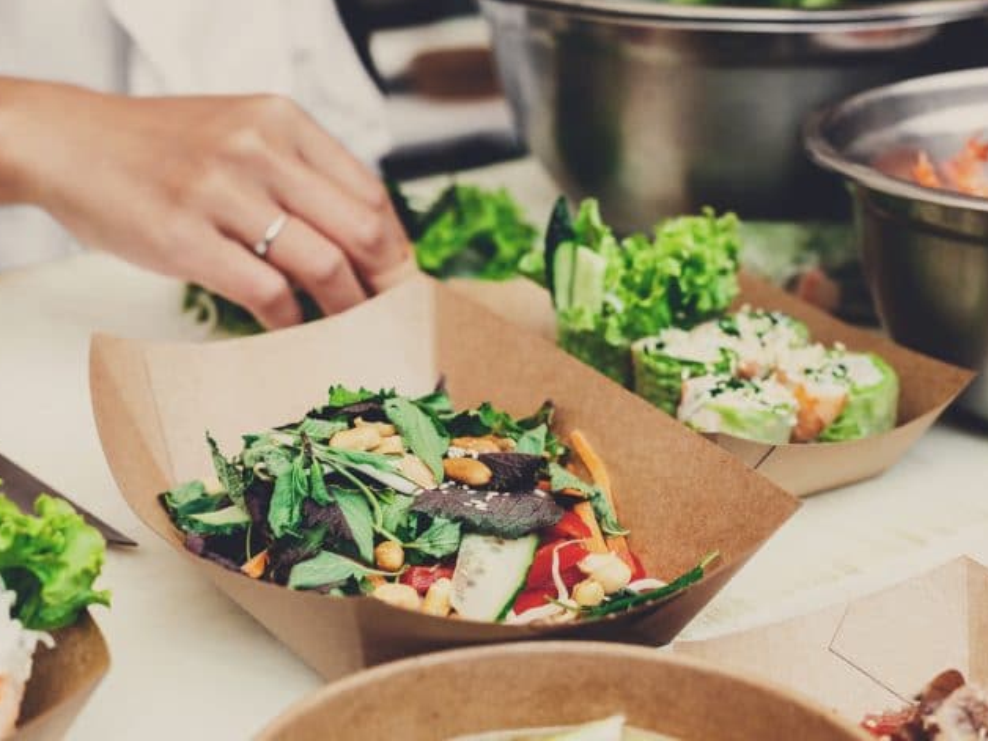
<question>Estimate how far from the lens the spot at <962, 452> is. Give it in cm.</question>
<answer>64.9 cm</answer>
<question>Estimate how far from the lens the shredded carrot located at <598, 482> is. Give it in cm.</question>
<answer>60.6 cm</answer>
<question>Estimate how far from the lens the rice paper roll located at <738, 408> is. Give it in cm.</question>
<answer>60.6 cm</answer>
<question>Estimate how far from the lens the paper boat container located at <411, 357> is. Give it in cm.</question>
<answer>67.6 cm</answer>
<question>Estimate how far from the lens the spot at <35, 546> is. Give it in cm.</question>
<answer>49.4 cm</answer>
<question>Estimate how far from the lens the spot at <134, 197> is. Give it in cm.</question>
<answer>70.9 cm</answer>
